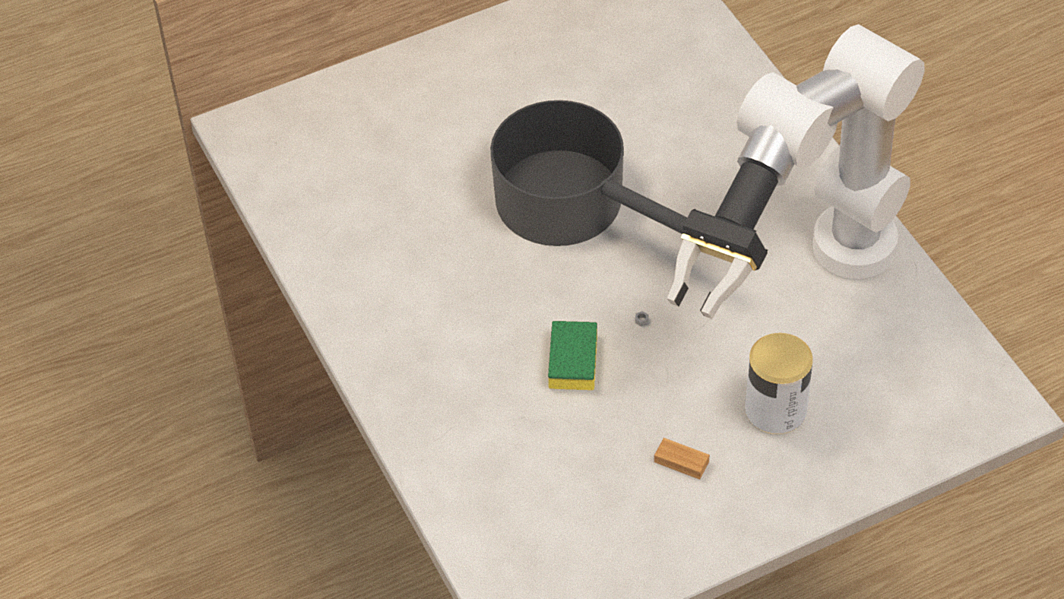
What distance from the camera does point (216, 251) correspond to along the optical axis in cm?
322.3

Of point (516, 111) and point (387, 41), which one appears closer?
point (516, 111)

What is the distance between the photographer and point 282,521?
356.7 centimetres

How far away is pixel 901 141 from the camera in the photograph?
13.258 feet

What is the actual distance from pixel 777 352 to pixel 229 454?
1.329 metres

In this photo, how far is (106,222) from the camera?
3974 mm

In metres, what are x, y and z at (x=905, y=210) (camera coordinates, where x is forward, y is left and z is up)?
(3.939, -0.661, 0.158)

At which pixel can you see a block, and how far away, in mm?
(682,458), 2618 mm

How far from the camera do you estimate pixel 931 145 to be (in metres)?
4.033

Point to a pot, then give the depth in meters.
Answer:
[564, 175], 2.918 meters

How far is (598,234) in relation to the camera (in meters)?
2.857

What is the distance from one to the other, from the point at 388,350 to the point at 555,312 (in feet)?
0.703

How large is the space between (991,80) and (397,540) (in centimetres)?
145.2

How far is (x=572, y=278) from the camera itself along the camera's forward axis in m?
2.814

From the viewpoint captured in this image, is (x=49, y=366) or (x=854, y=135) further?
(x=49, y=366)

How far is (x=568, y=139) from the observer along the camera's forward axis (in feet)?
9.606

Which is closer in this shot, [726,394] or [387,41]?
[726,394]

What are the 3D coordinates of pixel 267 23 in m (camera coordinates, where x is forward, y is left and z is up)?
(2.948, 0.351, 0.365)

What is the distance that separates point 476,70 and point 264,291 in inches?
20.87
